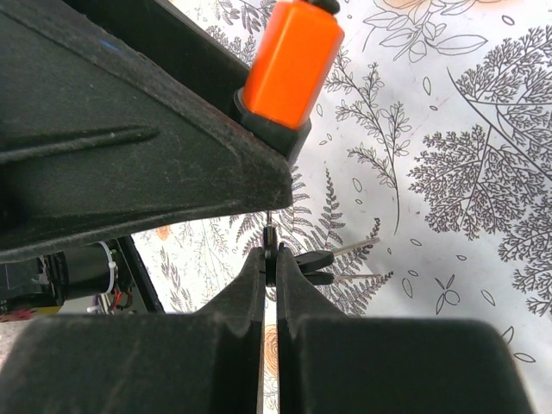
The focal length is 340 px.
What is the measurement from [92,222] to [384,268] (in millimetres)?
142

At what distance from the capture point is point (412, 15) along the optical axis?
0.162m

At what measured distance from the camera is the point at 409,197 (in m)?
0.168

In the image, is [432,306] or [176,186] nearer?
[176,186]

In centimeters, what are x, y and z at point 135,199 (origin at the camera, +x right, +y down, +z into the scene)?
(-3.5, -0.3, 8.4)

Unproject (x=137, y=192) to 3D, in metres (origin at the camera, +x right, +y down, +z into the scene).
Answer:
(-0.034, -0.004, 0.083)

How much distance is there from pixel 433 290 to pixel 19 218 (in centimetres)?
16.4

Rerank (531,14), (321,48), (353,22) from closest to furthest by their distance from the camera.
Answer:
1. (321,48)
2. (531,14)
3. (353,22)

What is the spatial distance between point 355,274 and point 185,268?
175mm

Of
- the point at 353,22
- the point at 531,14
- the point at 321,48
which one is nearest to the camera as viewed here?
the point at 321,48

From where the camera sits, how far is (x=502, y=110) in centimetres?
13.9

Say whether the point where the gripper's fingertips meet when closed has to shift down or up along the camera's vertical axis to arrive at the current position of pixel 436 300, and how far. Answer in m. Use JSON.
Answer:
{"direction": "down", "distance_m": 0.024}

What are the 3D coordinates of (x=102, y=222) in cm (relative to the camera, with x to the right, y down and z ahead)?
(-4.3, 0.3, 8.3)

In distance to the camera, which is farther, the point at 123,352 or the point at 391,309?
the point at 391,309

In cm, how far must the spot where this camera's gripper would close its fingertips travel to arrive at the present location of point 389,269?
6.7

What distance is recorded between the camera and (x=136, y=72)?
0.068 meters

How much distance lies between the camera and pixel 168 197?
3.30 inches

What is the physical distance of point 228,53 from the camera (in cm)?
12.0

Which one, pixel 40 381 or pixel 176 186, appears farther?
pixel 176 186

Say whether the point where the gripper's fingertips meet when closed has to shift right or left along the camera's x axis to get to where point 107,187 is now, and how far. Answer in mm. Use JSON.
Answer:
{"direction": "left", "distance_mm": 40}

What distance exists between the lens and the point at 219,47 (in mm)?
119

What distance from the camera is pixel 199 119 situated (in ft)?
0.242

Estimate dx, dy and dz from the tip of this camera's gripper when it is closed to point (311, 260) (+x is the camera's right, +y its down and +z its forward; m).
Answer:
(0.018, 0.005, 0.011)

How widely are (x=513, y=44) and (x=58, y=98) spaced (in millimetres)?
163

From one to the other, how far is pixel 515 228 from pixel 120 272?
0.385 m

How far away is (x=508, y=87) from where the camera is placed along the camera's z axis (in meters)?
0.138

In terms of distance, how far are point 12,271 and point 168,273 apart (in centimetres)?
13.8
